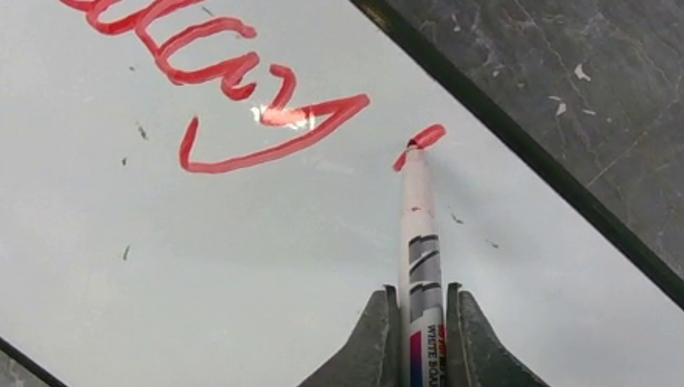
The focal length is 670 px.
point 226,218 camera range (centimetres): 22.2
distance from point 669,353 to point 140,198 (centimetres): 17.5
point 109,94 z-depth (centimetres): 21.5
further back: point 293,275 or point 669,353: point 293,275
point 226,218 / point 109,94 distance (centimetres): 5.0
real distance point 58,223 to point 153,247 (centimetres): 3.6
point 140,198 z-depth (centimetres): 22.9
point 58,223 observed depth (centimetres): 24.5
